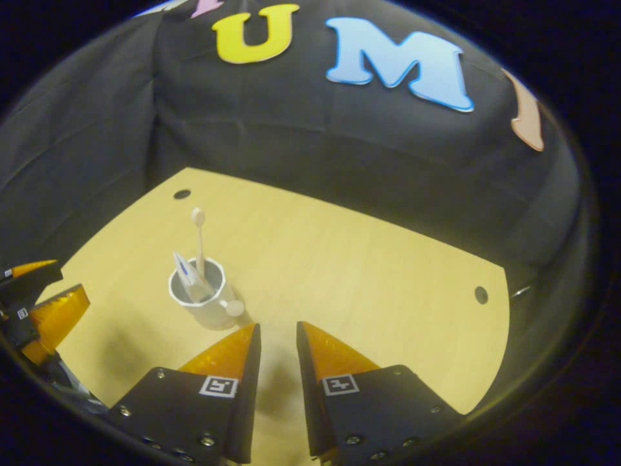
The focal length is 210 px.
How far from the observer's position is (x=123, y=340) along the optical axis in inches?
7.28

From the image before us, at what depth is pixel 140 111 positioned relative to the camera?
531mm

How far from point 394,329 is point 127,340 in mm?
440

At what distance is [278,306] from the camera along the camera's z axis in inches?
12.49

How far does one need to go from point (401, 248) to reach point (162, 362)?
51.9 cm

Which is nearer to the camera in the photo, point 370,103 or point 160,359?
point 160,359

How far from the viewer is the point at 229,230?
442mm

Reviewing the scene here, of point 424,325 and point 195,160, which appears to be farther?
point 195,160

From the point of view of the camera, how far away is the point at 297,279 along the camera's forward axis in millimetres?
369

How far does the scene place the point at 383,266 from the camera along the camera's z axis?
0.421m

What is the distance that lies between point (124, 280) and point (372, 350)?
1.485 ft

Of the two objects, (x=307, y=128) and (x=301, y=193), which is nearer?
(x=307, y=128)

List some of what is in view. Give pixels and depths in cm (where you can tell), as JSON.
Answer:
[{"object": "cup", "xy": [204, 299]}, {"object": "wooden desk", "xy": [356, 272], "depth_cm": 40.4}, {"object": "handle", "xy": [234, 309]}]

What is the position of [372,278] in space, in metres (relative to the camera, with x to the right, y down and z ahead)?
(0.124, 0.096, 0.395)

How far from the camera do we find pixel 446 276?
0.402 m

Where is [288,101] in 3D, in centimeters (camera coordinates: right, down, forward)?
(-4.1, -43.6, 51.4)

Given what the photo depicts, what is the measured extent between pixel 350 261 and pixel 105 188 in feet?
3.424

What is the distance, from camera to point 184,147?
75.0cm
